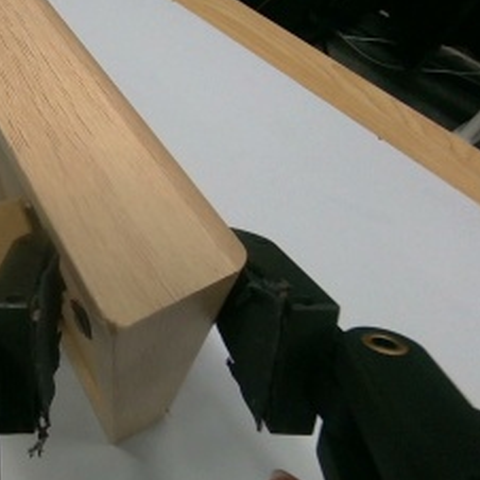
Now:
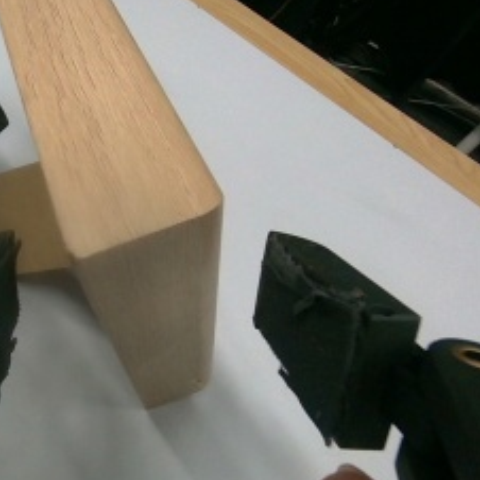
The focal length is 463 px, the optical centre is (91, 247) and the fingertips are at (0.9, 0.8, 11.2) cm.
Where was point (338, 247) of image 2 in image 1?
[290, 244]
